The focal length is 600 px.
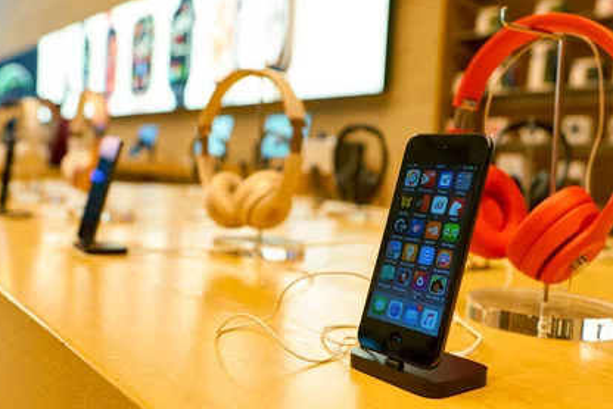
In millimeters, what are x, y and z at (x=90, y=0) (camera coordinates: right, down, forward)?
(-2142, -2032, 6261)

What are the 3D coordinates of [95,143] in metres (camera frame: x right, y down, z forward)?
(-0.47, -0.13, 1.38)

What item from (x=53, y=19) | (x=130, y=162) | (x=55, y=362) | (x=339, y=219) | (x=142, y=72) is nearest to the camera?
(x=55, y=362)

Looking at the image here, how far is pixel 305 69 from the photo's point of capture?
140 inches

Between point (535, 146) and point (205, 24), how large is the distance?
9.00 ft

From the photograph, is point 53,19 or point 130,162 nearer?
point 130,162

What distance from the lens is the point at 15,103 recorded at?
6.88ft

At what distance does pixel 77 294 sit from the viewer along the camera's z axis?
576 millimetres

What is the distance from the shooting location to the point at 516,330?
1.66ft

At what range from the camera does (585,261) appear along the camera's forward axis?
489 millimetres

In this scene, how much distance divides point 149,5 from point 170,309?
5.00m

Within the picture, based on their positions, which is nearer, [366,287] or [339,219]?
[366,287]

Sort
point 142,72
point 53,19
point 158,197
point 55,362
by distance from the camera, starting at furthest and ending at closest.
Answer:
point 53,19 > point 142,72 > point 158,197 > point 55,362

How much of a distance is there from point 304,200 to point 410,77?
3.50 feet

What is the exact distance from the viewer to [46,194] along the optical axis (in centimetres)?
186

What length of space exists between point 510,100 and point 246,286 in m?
2.27

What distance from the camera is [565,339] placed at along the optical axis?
0.49m

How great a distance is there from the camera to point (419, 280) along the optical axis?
1.24 feet

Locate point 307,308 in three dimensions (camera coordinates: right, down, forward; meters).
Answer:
(0.00, 0.10, 0.55)

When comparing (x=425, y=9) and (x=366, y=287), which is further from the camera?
(x=425, y=9)

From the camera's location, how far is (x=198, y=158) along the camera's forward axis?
930 mm

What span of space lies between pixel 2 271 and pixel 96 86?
5573mm

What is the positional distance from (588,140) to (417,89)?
0.92 metres
